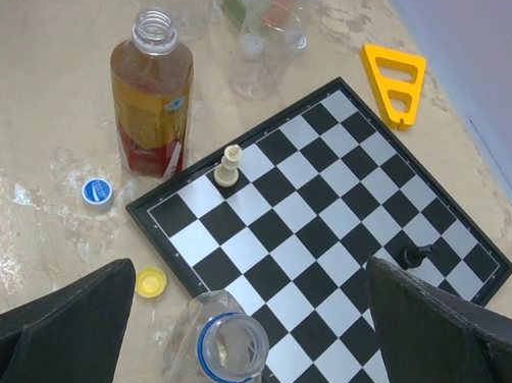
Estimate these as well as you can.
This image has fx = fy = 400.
Prompt: Still short of the amber-brown bottle @ (150, 63) after the jaws advance 0.1 metres straight ahead?
[A] No [B] Yes
Response: B

Prompt: how much further forward from the jaw tips to the yellow cap @ (150, 277)
[A] 0.123 metres [B] 0.265 metres [C] 0.057 metres [D] 0.569 metres
Response: A

Prompt: What's the left-right separation from the fingertips to the yellow cap @ (150, 277)?
[A] right 0.098 metres [B] left 0.098 metres
Response: B

Prompt: Relative to the gripper, is the amber-brown bottle @ (150, 63) on the left?
[A] Yes [B] No
Response: A

